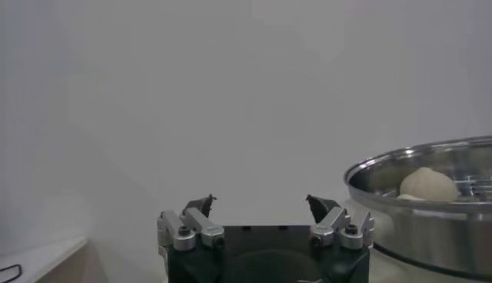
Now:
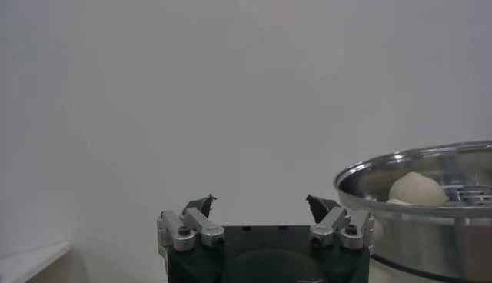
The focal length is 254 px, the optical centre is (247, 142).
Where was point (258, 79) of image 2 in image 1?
[267, 75]
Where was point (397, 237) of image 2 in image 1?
[408, 232]
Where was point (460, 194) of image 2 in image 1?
[472, 189]
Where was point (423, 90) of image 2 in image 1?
[435, 83]
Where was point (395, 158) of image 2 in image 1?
[406, 153]
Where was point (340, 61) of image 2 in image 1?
[349, 55]
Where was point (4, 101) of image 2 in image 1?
[21, 100]
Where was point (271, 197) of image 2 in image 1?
[281, 192]
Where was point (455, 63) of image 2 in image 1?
[469, 55]
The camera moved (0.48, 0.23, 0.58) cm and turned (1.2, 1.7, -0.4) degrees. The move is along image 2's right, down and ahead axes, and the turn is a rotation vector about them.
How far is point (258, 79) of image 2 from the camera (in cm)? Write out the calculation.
Same point in image 1: (267, 75)
Lens distortion: small
Corrected for the turn = (267, 75) rotated by (-1.2, -1.7, 0.4) degrees = (260, 81)
Shift in x = 260 - 258 = 2 px, too small to triangulate
Estimated depth ~ 61.5 cm
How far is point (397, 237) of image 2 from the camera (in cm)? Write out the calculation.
Same point in image 1: (408, 232)
Lens distortion: small
Corrected for the turn = (408, 232) rotated by (-1.2, -1.7, 0.4) degrees = (398, 237)
Shift in x = 398 - 397 = 1 px, too small to triangulate
Estimated depth ~ 25.3 cm
